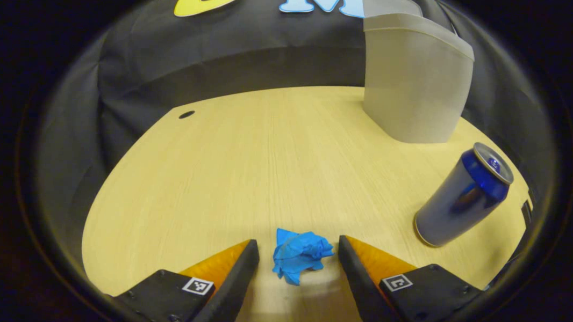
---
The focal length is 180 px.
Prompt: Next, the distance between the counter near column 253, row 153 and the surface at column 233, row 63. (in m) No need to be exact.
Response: roughly 0.49 m

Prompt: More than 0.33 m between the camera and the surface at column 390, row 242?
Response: No.

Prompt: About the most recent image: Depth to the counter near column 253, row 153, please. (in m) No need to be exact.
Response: The counter near column 253, row 153 sits about 0.27 m away.

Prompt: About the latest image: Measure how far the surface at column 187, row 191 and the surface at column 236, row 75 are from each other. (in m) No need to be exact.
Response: About 0.54 m apart.

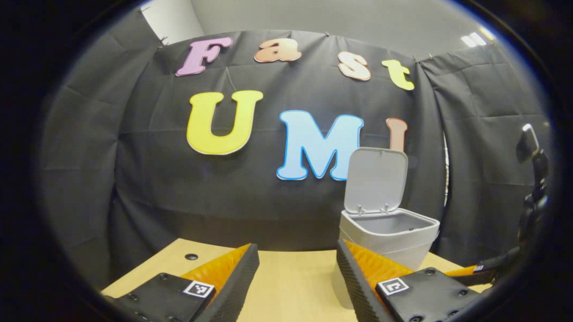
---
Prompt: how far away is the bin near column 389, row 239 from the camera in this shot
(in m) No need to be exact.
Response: 0.24 m, roughly.

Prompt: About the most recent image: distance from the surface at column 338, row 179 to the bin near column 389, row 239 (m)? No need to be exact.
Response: The distance is about 0.50 m.

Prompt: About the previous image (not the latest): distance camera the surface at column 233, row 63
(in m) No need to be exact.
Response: It's 0.52 m away.

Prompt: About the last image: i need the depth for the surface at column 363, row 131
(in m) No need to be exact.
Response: 0.79 m from the camera.

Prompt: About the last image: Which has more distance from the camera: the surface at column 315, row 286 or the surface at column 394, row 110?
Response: The surface at column 394, row 110 sits farther back.

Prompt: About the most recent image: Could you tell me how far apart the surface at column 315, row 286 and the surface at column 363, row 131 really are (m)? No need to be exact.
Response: 0.80 m

